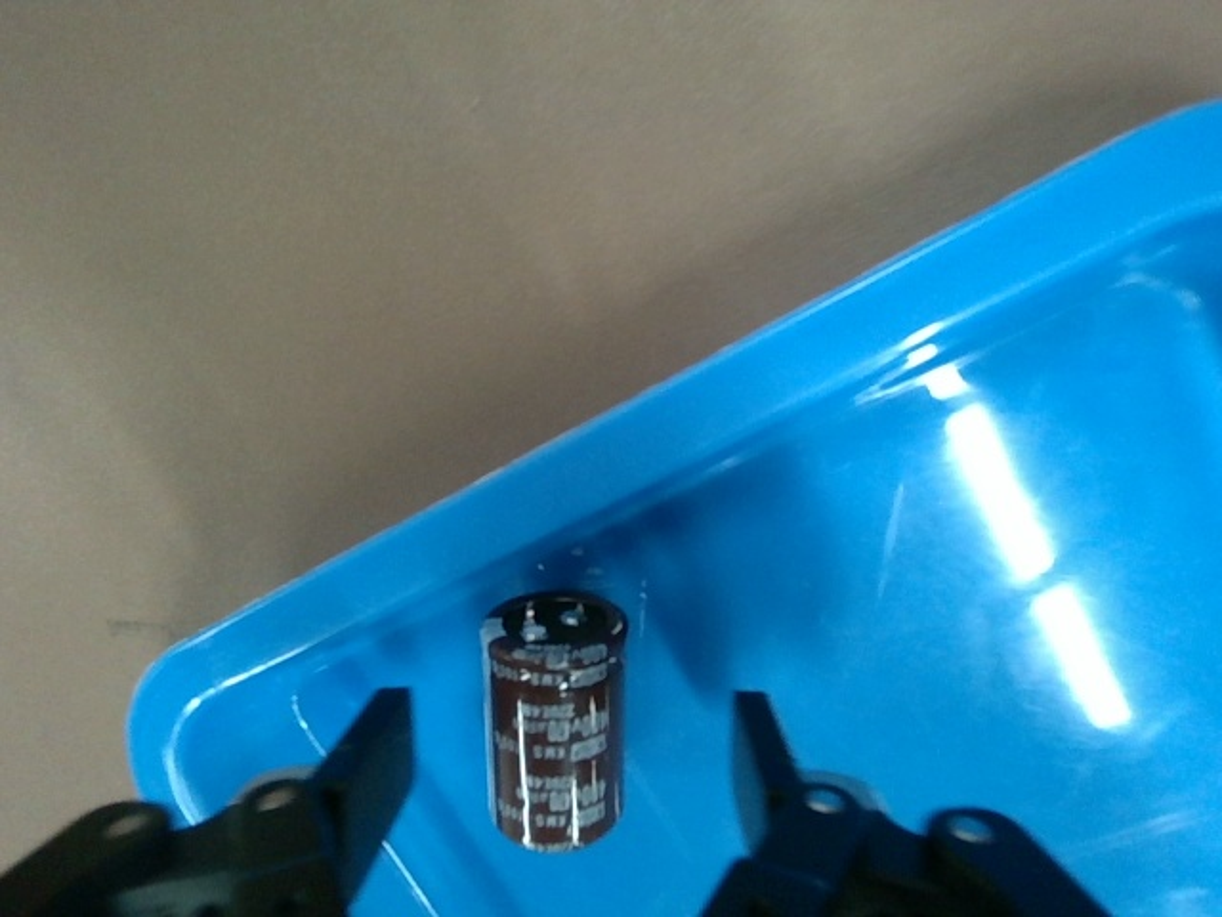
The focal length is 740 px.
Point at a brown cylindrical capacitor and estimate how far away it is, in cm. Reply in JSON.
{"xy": [556, 719], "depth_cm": 13.6}
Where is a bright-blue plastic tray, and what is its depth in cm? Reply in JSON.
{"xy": [764, 413], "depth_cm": 11.4}
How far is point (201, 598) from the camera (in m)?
0.18
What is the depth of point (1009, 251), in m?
0.10
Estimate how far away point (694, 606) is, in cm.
15.8
